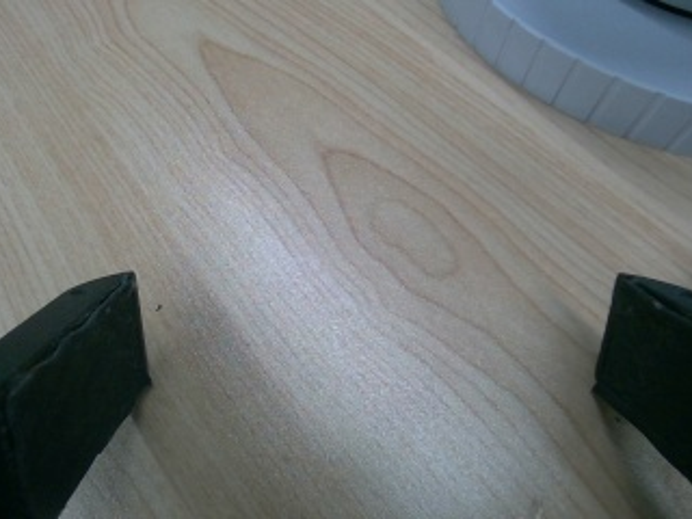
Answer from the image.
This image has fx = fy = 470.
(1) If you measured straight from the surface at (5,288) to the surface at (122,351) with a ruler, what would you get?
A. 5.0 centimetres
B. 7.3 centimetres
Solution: A
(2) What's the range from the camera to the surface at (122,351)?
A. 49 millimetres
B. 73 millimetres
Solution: B
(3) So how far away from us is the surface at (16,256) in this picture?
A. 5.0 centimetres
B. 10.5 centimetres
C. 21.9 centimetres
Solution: B
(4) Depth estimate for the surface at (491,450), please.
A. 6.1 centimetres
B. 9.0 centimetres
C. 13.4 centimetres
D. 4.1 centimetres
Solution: B
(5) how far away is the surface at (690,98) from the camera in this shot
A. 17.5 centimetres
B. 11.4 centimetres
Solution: B
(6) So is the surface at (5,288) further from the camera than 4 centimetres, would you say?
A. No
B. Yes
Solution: B
